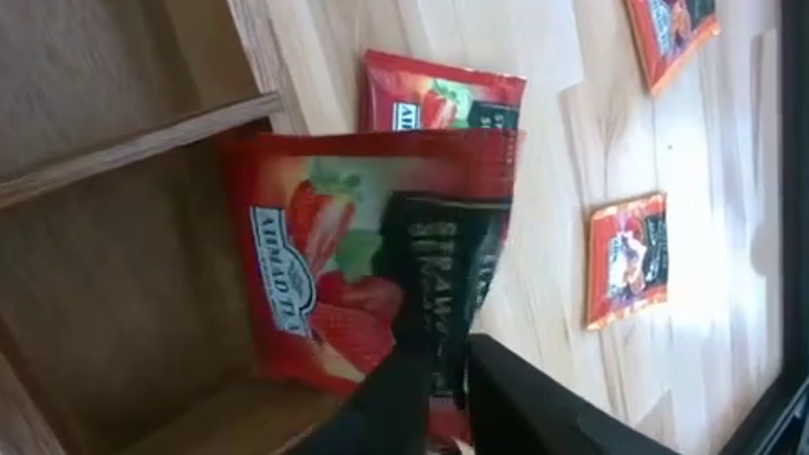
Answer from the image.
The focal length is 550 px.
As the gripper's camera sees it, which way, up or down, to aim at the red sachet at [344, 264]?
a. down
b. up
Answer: b
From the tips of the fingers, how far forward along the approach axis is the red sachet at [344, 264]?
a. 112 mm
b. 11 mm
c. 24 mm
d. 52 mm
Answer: b
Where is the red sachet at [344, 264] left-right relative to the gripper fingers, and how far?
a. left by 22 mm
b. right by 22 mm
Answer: a
